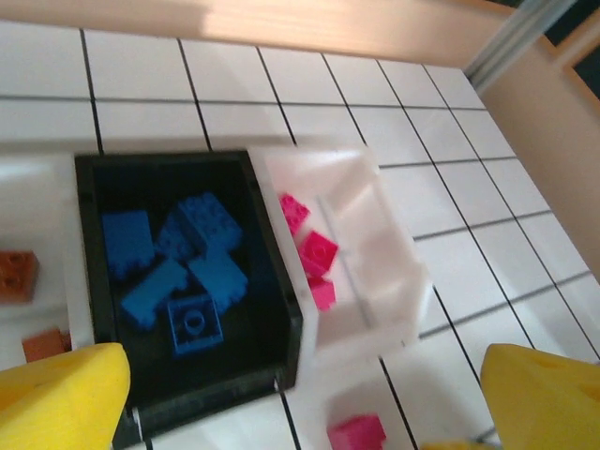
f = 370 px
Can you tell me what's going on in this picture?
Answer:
Toy bricks are sorted by color into a black bin and white bins on a white surface with a dark grid, with one pink brick lying outside the bins and yellow gripper fingers at the bottom edges.
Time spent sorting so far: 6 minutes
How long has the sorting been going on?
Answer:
The sorting has been going on for 6 minutes.
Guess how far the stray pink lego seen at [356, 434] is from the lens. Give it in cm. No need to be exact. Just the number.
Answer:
27
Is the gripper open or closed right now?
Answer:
It's open.
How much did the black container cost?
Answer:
I can't tell the container's price from the photo.
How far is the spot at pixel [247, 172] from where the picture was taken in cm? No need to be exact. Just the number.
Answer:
28
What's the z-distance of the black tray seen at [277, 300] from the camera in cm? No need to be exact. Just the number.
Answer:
25
